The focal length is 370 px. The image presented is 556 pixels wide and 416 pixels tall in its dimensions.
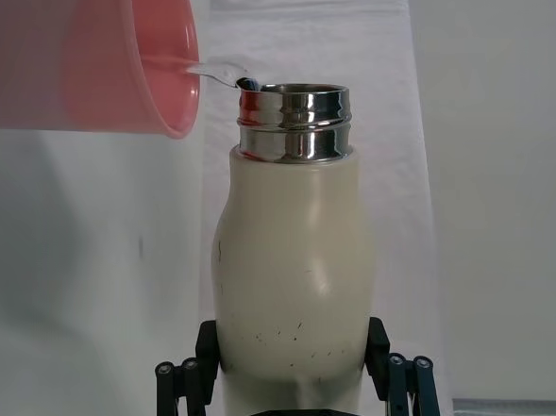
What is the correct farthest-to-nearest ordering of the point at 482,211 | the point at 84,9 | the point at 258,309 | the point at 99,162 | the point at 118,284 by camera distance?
the point at 482,211, the point at 118,284, the point at 99,162, the point at 258,309, the point at 84,9

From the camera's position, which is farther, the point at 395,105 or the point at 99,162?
the point at 395,105

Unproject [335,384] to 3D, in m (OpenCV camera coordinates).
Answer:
(0.023, 0.069, 0.145)

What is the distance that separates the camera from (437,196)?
0.720m

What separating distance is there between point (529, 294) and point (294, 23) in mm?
635

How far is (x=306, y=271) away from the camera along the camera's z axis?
123 mm

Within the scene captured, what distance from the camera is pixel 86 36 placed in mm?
105

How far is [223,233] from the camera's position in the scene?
13.4 centimetres

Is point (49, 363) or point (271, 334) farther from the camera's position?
point (49, 363)

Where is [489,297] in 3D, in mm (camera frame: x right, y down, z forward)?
(389, 165, 679)

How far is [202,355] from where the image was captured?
0.497ft

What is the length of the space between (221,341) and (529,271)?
721 mm

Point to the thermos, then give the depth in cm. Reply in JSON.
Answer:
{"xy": [293, 262], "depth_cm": 12.2}

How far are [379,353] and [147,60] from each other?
159mm

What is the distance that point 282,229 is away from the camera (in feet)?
0.396

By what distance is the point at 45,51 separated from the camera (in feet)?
0.358

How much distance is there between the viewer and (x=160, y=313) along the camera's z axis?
1.081ft

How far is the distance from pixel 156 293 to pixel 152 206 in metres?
0.076
